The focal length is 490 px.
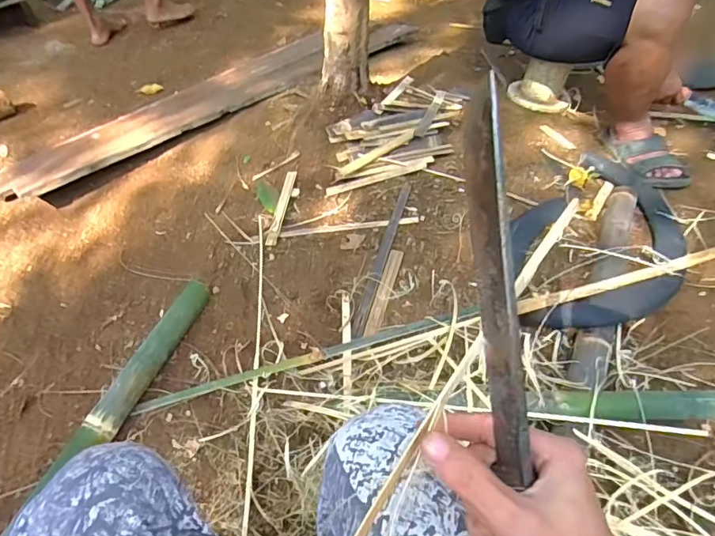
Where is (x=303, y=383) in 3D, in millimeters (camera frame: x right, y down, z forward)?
(-104, 219, 925)

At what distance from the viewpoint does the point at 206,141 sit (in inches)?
56.56

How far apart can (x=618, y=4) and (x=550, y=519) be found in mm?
1204

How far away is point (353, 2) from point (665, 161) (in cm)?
92.8

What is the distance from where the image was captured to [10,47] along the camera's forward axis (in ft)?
6.634

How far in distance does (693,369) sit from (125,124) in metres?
1.612

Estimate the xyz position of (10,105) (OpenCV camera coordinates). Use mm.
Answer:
(-1176, -551, 1613)

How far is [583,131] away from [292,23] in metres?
1.365

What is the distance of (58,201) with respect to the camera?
4.270ft

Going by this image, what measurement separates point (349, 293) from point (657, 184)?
2.927 ft

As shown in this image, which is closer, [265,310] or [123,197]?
[265,310]

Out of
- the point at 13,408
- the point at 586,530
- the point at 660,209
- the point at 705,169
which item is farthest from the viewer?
the point at 705,169

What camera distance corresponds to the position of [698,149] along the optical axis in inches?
59.78

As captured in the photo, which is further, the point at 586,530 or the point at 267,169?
the point at 267,169

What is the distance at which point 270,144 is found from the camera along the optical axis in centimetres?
138.8

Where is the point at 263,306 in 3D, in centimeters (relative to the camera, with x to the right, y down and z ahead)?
(-20.1, 8.2, 103.8)

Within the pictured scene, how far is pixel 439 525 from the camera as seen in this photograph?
1.171 ft

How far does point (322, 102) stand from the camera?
1.339 meters

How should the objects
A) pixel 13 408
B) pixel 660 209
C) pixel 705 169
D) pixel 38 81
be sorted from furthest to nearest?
pixel 38 81 > pixel 705 169 > pixel 660 209 > pixel 13 408

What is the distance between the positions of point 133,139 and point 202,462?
99.4cm

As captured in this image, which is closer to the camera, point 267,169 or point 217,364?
point 217,364

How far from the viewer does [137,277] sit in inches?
43.81

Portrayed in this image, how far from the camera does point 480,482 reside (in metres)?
0.261
